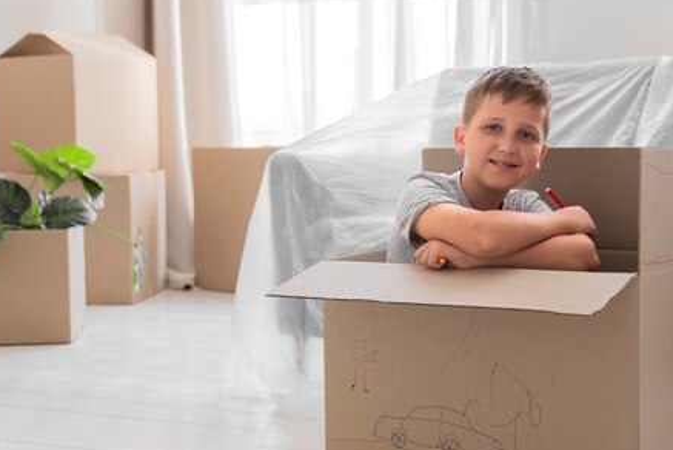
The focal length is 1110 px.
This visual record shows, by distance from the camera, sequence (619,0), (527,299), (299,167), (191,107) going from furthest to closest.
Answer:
(191,107) → (619,0) → (299,167) → (527,299)

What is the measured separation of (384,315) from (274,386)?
24.0 inches

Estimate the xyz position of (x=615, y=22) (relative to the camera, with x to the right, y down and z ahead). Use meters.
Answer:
(0.82, -0.59, 3.22)

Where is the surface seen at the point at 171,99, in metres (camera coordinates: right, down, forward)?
(-0.56, -0.43, 3.77)

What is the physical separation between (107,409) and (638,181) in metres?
1.11

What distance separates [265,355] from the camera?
6.94 feet

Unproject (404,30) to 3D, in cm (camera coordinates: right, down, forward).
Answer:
(21, -61, 346)

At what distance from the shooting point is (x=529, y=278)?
135 cm

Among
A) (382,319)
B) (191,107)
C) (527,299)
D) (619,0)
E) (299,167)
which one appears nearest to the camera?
(527,299)

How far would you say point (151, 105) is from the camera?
12.0 feet

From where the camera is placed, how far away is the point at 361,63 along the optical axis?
356 cm

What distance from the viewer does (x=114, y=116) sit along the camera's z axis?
11.3 ft

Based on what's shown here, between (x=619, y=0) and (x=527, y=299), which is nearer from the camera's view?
(x=527, y=299)

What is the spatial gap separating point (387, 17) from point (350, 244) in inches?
63.6

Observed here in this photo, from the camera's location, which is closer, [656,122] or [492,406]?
[492,406]

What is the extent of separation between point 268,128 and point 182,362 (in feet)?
4.74

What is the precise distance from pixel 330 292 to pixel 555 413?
0.33 meters

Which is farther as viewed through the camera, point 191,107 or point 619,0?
point 191,107

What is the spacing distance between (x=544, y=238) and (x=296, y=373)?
2.56ft

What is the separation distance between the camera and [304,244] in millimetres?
2128

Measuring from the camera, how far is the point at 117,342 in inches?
108

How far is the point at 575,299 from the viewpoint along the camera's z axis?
1.25m

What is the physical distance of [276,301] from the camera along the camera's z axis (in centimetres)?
211
